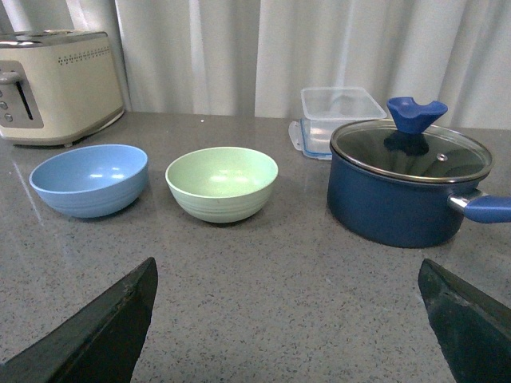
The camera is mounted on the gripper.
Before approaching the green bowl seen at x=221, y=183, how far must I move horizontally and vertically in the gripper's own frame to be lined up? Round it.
Left 0.06 m, down 0.13 m.
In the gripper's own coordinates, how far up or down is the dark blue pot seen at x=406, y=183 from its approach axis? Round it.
Down 0.07 m.
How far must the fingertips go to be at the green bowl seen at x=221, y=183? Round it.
0.34 m.
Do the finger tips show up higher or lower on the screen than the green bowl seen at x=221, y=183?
Lower.
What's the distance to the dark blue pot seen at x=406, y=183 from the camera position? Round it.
0.30 m.
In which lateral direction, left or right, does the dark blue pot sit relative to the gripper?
Right.
